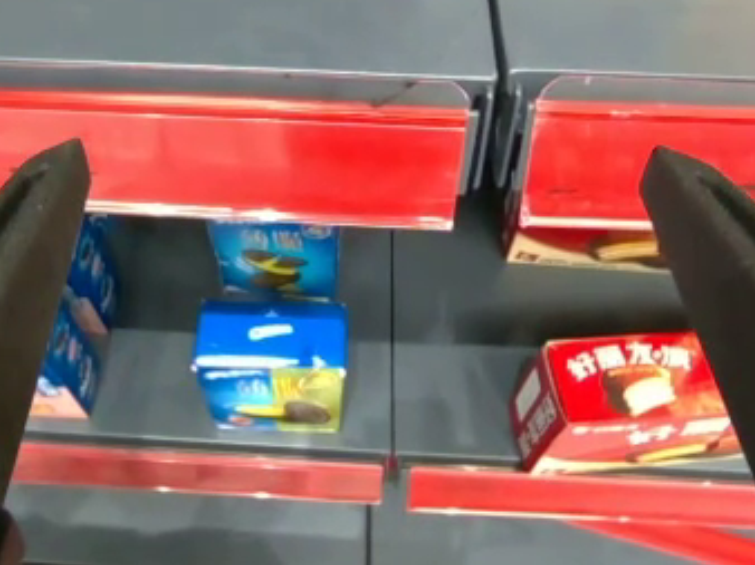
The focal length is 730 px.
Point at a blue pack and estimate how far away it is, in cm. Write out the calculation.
Pixel: (269, 356)
Edges: (193, 366), (345, 366)
Span in the image = 345 - 193 = 152 px
Real span ≈ 9.7 cm
Depth = focal length * real span / span in the image = 730 * 9.7 / 152 = 46.6 cm
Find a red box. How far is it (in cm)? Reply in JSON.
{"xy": [617, 409], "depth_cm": 45.9}
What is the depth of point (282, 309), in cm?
47.9
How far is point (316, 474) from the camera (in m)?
0.560
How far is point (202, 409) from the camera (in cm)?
56.9
